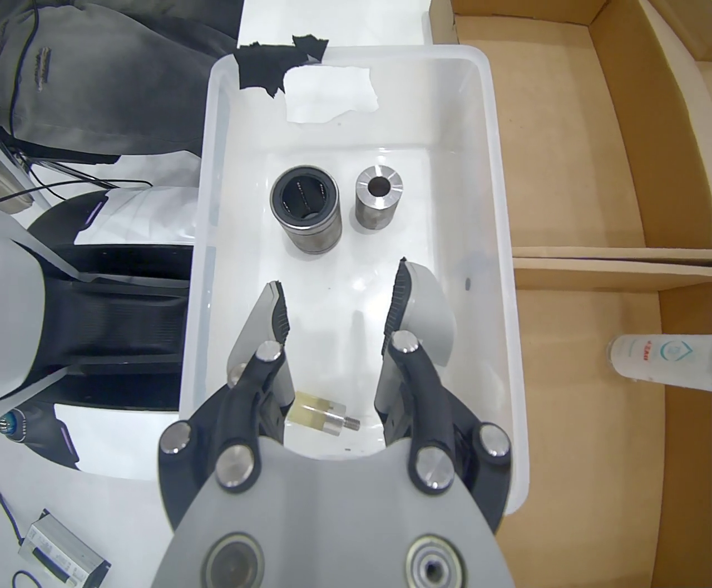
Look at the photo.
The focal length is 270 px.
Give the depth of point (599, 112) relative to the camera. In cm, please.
approximately 26.2cm
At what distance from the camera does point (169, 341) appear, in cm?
approximately 55.3cm
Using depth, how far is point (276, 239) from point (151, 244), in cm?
approximately 38.7cm
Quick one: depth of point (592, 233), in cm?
approximately 24.5cm
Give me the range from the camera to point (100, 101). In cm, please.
approximately 38.0cm
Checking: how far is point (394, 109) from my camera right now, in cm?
approximately 22.6cm
